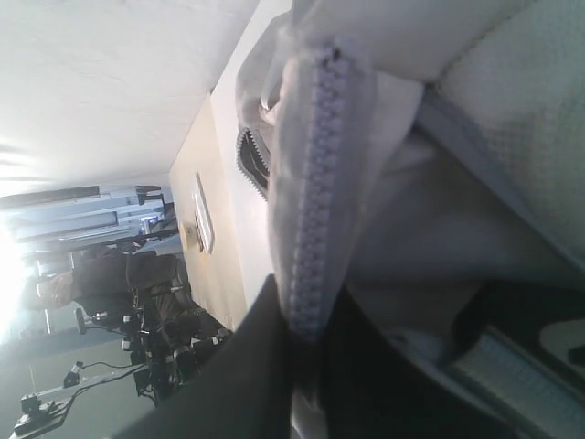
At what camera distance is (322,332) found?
89mm

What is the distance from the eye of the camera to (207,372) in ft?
0.245

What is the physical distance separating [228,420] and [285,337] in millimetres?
29

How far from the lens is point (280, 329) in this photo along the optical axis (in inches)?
3.52

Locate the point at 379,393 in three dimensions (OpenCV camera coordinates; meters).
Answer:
(0.013, 0.028, 0.066)

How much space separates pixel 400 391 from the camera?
0.219 ft

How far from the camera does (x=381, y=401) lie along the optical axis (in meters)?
0.064

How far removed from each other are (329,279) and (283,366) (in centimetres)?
2.2

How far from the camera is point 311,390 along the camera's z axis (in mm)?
99

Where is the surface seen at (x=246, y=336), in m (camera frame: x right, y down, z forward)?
(-0.009, 0.026, 0.087)

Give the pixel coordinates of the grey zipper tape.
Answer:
(311, 229)

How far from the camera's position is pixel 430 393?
0.215 feet

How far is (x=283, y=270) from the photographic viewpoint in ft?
0.305

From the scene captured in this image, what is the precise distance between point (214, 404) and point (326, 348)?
2.4 centimetres
